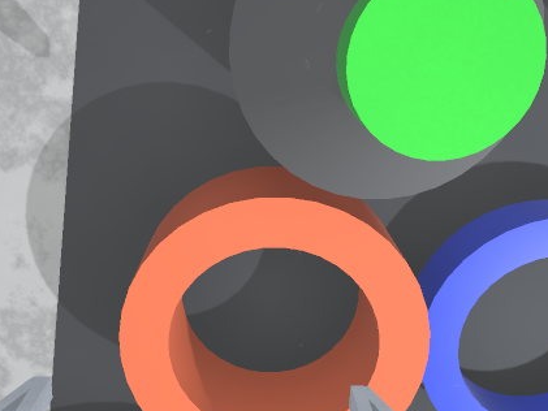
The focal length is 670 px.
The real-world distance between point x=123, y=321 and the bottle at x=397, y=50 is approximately 163 millimeters.
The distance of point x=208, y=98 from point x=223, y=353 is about 111 millimeters.
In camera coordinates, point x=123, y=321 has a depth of 234 millimeters.
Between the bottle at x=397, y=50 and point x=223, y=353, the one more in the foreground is the bottle at x=397, y=50.
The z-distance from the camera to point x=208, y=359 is 284 millimeters.
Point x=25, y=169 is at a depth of 267 millimeters.
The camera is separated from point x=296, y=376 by 288 millimeters.
